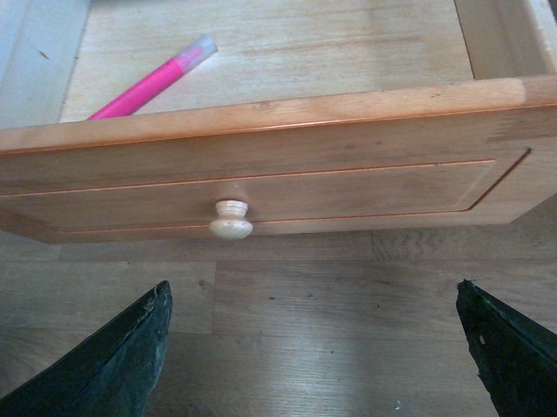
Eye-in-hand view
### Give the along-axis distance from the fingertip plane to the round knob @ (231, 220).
8.7 cm

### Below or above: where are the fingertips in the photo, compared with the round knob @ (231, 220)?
below

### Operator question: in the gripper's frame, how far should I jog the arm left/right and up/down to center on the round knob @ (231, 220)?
3.5 cm left / 2.9 cm down

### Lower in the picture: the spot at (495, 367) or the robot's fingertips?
the spot at (495, 367)

